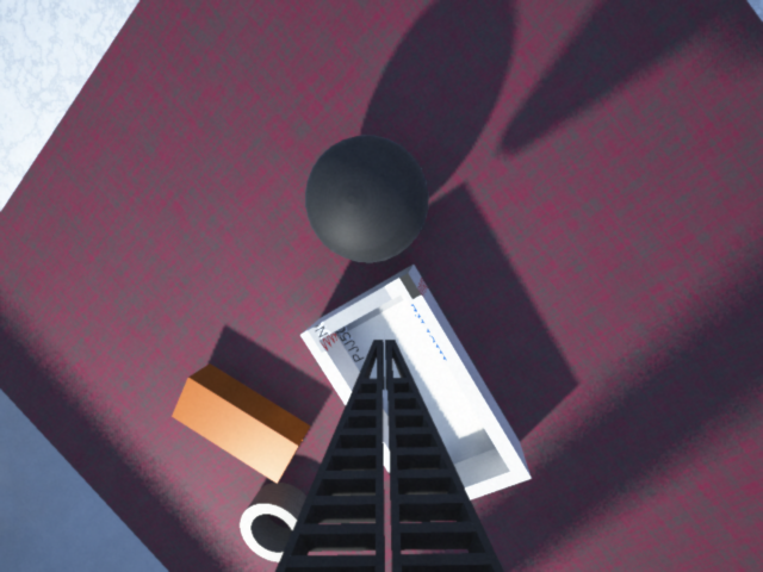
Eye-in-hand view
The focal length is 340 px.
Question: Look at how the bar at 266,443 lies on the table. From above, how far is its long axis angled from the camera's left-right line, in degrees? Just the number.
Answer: 29

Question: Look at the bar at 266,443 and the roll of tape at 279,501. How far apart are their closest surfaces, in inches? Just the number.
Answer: 0.8

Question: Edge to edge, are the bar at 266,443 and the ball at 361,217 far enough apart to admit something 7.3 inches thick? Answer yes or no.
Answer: no

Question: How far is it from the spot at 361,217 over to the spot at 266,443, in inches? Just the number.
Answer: 6.4

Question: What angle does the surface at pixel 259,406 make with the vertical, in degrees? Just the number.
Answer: 0

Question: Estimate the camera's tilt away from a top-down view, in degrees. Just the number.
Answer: 16

